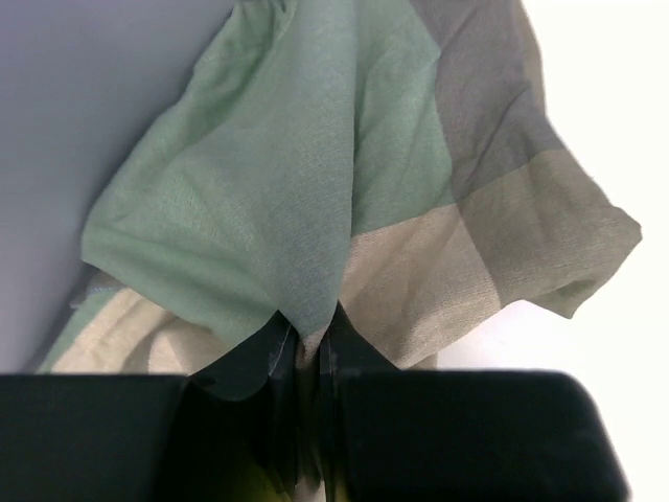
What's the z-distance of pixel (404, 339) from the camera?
Approx. 17.8cm.
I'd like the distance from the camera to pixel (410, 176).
Approx. 19.2cm.
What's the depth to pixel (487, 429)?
Approx. 3.1cm.
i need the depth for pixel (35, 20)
Approx. 12.9cm.
